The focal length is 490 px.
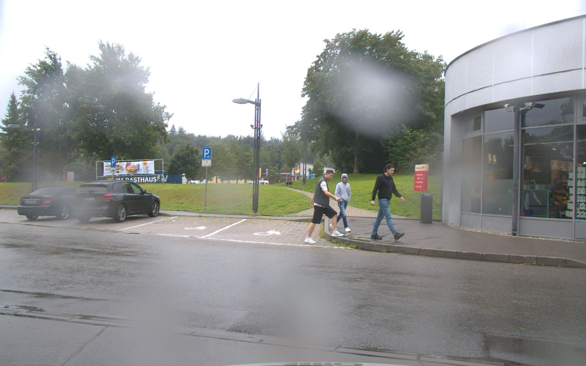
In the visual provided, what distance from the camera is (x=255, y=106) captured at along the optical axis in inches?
912

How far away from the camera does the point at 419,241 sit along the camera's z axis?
11731 mm

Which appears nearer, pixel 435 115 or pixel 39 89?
pixel 435 115

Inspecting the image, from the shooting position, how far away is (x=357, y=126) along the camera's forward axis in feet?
146

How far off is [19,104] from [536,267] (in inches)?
2153

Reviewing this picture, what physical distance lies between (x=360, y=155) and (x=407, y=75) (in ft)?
27.0

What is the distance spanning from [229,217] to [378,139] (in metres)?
28.0

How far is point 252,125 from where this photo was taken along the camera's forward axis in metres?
23.2

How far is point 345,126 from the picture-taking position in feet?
167

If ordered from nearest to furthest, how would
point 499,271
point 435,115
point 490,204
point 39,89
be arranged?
point 499,271 < point 490,204 < point 435,115 < point 39,89

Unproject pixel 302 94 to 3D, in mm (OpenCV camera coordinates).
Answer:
(389, -7734, 46623)

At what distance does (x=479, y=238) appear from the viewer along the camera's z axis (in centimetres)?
1255

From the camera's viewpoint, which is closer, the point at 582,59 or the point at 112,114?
the point at 582,59

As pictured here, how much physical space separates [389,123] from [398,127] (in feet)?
3.75

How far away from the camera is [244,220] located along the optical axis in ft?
66.1

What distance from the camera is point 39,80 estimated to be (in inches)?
2010

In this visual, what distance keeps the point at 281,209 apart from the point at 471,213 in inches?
400

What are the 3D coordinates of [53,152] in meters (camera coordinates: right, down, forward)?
(-25.73, -2.74, 51.94)

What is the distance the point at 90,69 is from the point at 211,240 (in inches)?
1662

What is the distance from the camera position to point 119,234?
609 inches

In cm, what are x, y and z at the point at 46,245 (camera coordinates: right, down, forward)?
(-1060, 265, 2078)

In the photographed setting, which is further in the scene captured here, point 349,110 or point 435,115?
point 349,110

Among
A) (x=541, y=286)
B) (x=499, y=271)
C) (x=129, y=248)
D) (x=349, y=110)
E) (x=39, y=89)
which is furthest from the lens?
(x=39, y=89)
